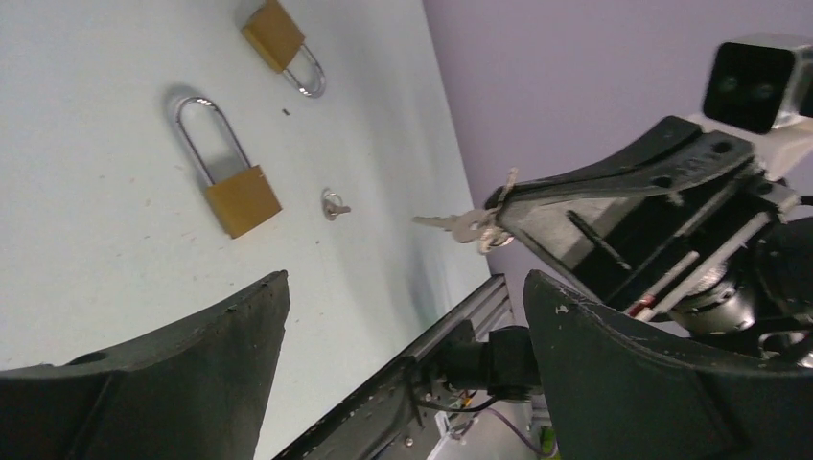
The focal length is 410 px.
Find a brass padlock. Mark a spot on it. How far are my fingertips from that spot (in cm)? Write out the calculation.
Where the fingertips would meet: pixel (405, 283), depth ≈ 14.9 cm
Brass padlock: pixel (241, 196), depth ≈ 33.7 cm
Ahead = object depth − fingertip depth = 33.7 − 14.9 = 18.8 cm
Right of the fingertips ≈ -13.6 cm
Down from the fingertips ≈ -4.6 cm
Total distance = √(ahead² + right² + down²) = √(18.8² + (-13.6)² + (-4.6)²) = 23.7 cm
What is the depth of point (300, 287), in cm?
39.0
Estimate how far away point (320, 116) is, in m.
0.459
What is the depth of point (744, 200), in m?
0.191
